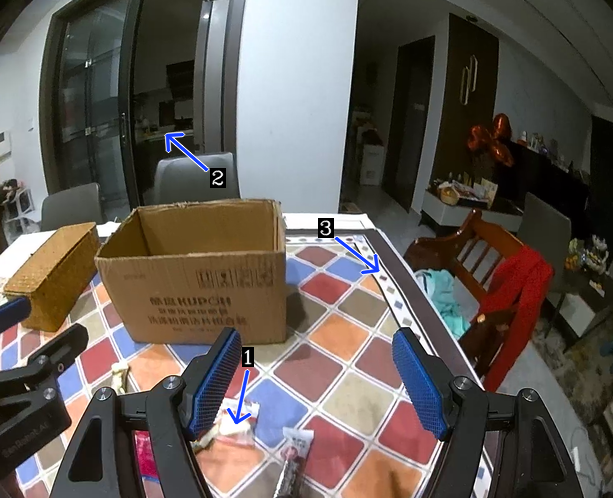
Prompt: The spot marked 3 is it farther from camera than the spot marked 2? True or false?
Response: False.

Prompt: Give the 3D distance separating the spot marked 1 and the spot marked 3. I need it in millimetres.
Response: About 377 millimeters.

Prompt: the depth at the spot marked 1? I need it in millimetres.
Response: About 222 millimeters.

